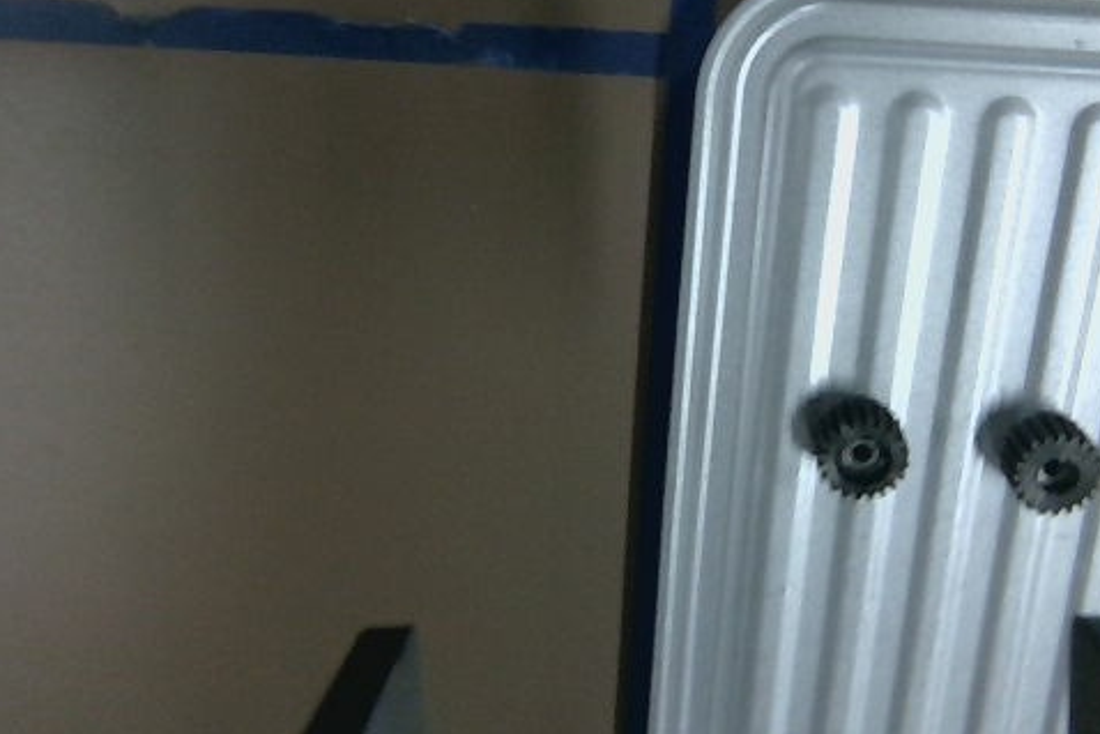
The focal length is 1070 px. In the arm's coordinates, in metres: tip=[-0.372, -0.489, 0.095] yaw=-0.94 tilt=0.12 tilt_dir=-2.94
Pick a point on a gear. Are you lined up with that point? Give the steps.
Gear: at (861, 449)
Going straight down, the gripper lands at: (728, 409)
Offset right in the picture ~ 0.030 m
Offset up in the picture ~ -0.007 m
Picture right, in the arm's axes = (cos(yaw), sin(yaw)) = (cos(-0.94), sin(-0.94)) = (0.590, -0.808)
Picture up, in the arm's axes = (-sin(yaw), cos(yaw)) = (0.808, 0.590)
Move = offset right * picture right + offset up * picture up = 0.030 * (0.590, -0.808) + (-0.007) * (0.808, 0.590) = (0.012, -0.028) m
Target = tip + move = (-0.372, -0.489) + (0.012, -0.028) = (-0.360, -0.517) m
Distance to move = sqrt(0.012**2 + (-0.028)**2) = 0.030 m
Lined up (within 0.02 m)? 0.030 >= 0.02, so no
